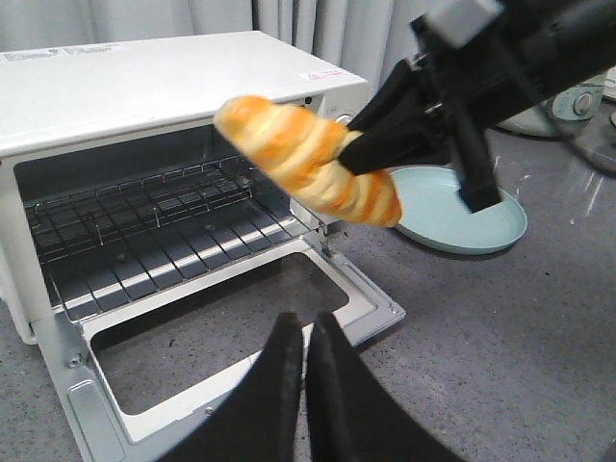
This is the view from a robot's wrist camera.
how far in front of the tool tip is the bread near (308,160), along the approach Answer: The axial distance from the jaws to the bread near (308,160) is 7.8 in.
